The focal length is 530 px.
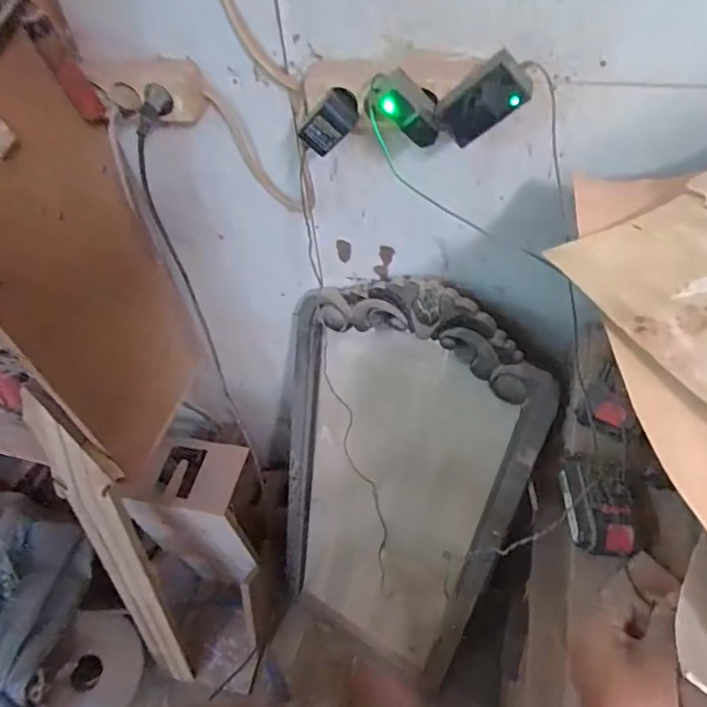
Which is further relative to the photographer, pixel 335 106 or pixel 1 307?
pixel 1 307

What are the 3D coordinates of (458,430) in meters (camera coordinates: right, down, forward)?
(0.299, 0.220, 1.508)

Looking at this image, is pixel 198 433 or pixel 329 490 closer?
pixel 329 490

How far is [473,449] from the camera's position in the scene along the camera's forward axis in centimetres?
154.6

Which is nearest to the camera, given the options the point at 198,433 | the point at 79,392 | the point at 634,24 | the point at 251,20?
the point at 634,24

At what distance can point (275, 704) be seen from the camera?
4.072ft

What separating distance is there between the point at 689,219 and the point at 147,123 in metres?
0.601

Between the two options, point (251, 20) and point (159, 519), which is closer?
point (251, 20)

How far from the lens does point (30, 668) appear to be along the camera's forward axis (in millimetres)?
1093

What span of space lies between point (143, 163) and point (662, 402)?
2.103ft

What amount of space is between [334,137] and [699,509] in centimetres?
47.4

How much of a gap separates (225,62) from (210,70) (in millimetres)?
24

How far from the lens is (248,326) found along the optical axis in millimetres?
1058

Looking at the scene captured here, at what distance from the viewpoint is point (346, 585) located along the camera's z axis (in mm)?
1288

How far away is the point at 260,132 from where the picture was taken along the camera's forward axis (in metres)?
0.673

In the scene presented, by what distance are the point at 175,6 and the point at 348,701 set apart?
1405mm

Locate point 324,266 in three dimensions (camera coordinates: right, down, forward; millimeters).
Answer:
(-45, -135, 822)

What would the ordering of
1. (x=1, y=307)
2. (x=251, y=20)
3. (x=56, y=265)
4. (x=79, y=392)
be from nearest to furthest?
(x=251, y=20), (x=1, y=307), (x=56, y=265), (x=79, y=392)

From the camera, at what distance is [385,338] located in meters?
1.239

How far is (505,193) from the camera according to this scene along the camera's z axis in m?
0.649

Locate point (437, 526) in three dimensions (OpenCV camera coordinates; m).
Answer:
(0.236, 0.484, 1.477)

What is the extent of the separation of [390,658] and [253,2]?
4.429ft

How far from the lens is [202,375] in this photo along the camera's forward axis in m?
1.129
